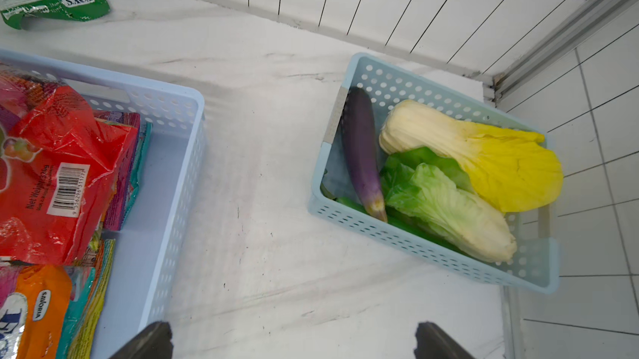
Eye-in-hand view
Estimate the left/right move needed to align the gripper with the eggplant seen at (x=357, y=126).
Right 84 mm.
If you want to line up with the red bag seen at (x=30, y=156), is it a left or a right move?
Left.
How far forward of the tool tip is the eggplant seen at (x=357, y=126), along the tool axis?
281 mm.
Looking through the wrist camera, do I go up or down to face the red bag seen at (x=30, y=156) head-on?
Up.
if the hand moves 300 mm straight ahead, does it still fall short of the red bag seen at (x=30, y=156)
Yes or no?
No.
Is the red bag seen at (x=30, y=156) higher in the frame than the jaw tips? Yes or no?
Yes.
